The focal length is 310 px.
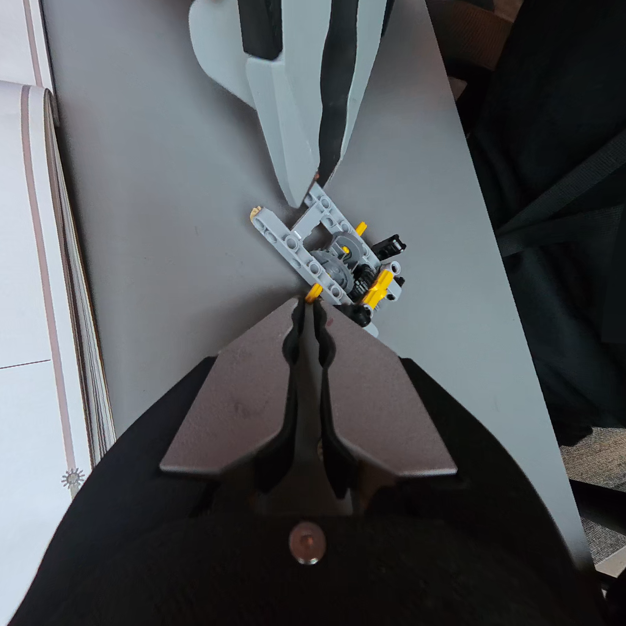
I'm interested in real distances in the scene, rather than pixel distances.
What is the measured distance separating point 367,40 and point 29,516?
0.684 ft

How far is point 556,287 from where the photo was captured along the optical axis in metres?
0.23

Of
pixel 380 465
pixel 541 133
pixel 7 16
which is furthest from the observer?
pixel 541 133

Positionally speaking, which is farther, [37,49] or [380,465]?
[37,49]

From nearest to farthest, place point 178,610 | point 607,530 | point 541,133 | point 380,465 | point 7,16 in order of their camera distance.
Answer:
1. point 178,610
2. point 380,465
3. point 7,16
4. point 541,133
5. point 607,530

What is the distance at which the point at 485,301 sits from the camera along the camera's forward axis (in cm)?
21.8

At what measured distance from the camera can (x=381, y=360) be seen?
9.4 centimetres

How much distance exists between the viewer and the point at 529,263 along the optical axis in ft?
0.79

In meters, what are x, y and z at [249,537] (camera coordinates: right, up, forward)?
(-0.010, -0.037, 0.048)

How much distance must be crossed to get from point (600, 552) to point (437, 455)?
5.595ft

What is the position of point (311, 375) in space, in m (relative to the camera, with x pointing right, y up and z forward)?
(-0.001, -0.032, 0.152)

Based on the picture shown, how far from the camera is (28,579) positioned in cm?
9.0

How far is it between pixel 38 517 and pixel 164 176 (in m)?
0.15

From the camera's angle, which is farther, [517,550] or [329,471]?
[329,471]

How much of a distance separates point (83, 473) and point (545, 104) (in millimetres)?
328

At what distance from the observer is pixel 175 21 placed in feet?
0.60

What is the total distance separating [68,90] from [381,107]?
19.2cm

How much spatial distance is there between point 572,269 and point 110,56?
0.31 metres

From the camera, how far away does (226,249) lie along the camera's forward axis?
155 millimetres

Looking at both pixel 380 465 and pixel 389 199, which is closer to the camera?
pixel 380 465

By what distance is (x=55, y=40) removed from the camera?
15.4 centimetres

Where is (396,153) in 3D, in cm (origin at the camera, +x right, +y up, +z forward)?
(6.0, 11.4, 22.7)

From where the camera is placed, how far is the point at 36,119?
0.12 meters
